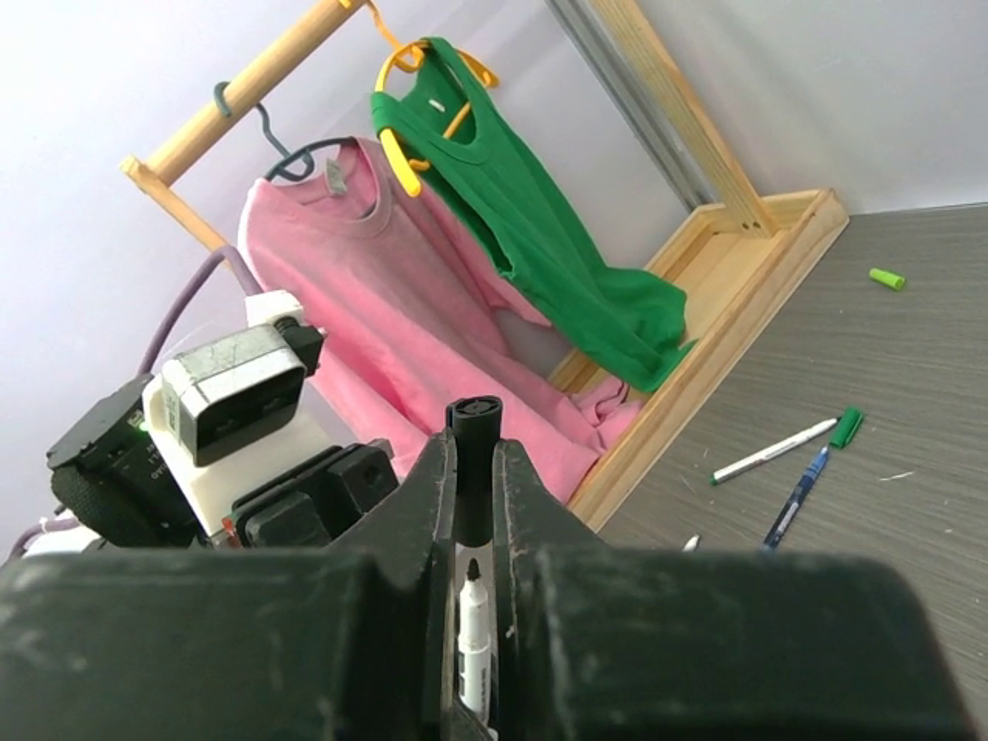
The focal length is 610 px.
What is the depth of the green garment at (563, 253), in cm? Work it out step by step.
Real span ≈ 41.7 cm
Opposite edges: (410, 91), (672, 368)
Span in pixels = √((672 − 410)² + (368 − 91)²) = 381 px
Depth = focal length × real span ÷ span in pixels = 610 × 41.7 ÷ 381 = 66.8 cm
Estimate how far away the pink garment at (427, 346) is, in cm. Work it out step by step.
Real span ≈ 43.3 cm
Opposite edges: (262, 179), (571, 492)
Span in pixels = √((571 − 262)² + (492 − 179)²) = 440 px
Depth = focal length × real span ÷ span in pixels = 610 × 43.3 ÷ 440 = 60.0 cm
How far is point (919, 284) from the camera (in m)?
0.601
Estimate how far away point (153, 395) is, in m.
0.206
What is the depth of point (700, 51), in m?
0.735
